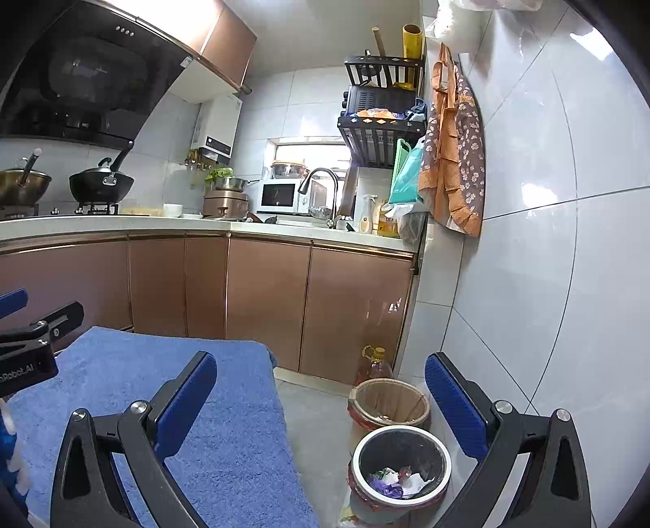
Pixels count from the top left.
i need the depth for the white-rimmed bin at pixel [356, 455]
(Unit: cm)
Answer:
47.9
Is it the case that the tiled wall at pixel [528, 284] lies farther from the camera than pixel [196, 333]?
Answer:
Nope
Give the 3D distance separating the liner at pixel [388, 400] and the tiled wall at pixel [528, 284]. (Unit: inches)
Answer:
28.8
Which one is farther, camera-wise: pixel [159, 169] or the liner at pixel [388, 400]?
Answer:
pixel [159, 169]
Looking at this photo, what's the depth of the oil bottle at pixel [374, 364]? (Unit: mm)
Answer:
993
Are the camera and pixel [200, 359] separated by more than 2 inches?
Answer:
Yep
